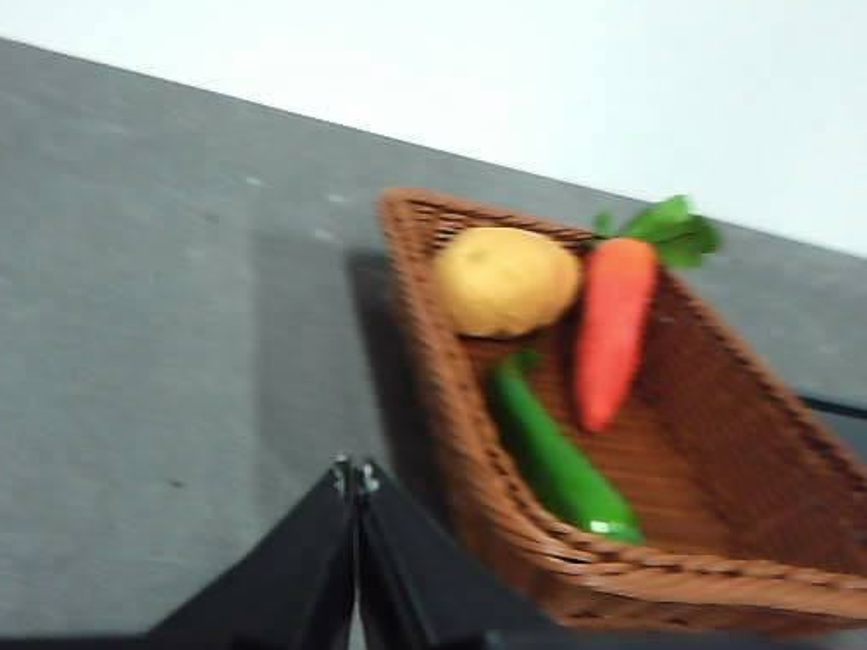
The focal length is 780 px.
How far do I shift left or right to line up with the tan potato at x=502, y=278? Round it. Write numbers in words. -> eight centimetres right
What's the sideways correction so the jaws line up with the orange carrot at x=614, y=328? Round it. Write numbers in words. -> fourteen centimetres right
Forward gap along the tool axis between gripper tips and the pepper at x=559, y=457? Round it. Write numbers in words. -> seventeen centimetres
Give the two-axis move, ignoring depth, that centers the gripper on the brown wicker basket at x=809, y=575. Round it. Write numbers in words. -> fifteen centimetres right; ten centimetres down
